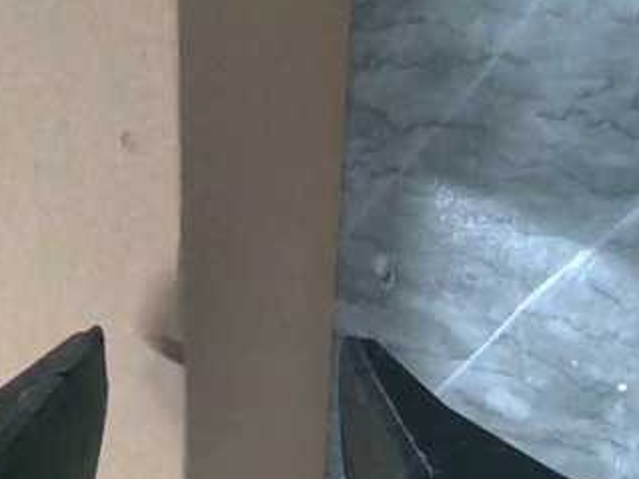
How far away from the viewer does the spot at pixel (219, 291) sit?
Roughly 160 millimeters from the viewpoint.
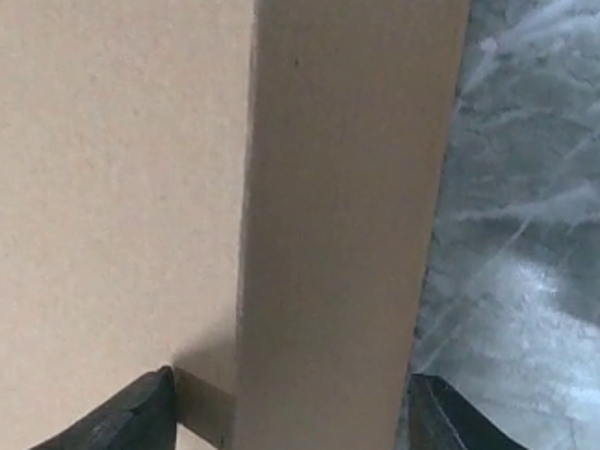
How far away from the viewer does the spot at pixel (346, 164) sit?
Roughly 140 millimeters from the viewpoint.
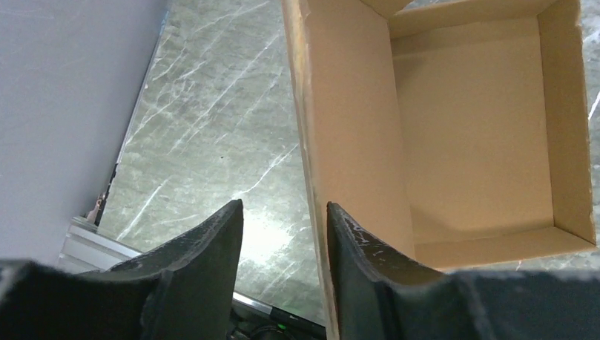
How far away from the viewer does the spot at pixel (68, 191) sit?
Roughly 373 millimeters from the viewpoint.
